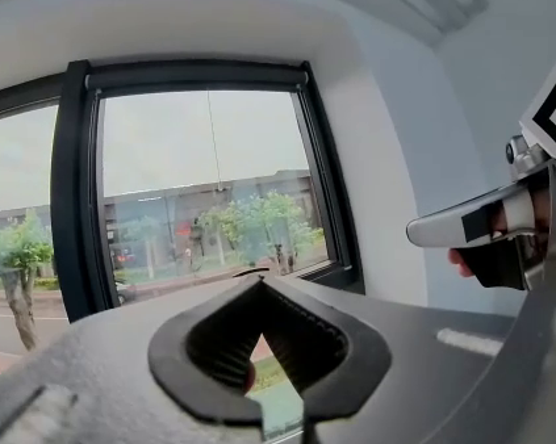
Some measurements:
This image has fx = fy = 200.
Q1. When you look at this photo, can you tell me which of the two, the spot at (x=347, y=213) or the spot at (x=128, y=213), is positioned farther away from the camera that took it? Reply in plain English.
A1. The spot at (x=347, y=213).

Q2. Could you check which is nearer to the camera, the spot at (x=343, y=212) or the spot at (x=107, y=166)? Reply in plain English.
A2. Going with the spot at (x=107, y=166).

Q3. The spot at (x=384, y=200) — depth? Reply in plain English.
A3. Its depth is about 65.7 centimetres.

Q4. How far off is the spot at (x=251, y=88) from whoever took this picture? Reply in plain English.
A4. 67.2 centimetres.

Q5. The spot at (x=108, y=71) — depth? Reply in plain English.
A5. 40.6 centimetres.

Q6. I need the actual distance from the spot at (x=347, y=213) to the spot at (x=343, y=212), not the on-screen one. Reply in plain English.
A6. About 1.7 centimetres, straight-line.

